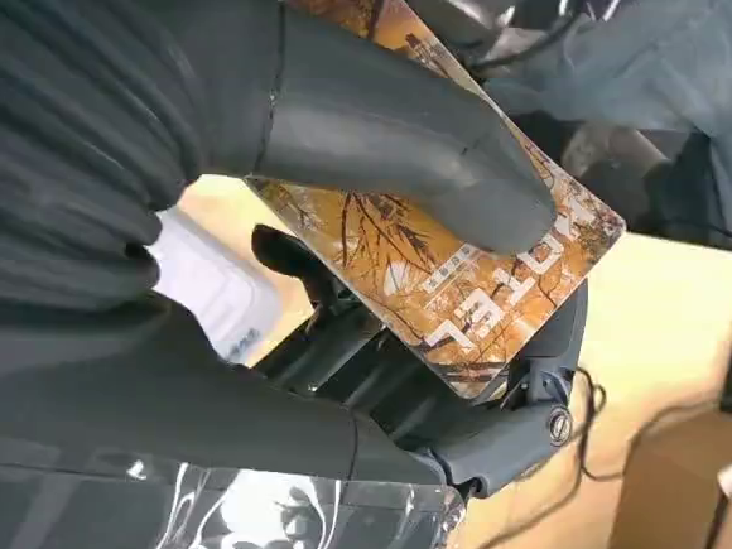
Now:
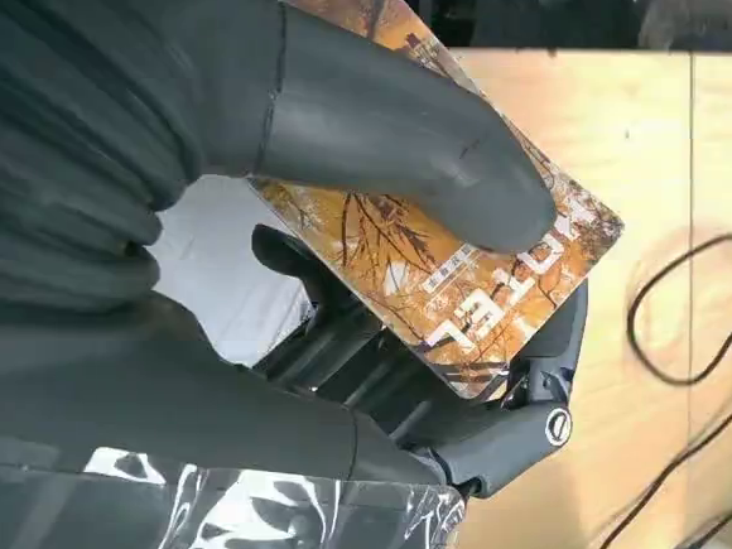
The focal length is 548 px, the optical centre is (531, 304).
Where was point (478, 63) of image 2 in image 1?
hidden
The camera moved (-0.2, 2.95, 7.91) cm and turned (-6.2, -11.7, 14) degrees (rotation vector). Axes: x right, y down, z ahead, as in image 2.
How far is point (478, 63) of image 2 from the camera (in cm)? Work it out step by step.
Match in image 1: hidden, so can't triangulate
Estimated depth: about 28.5 cm
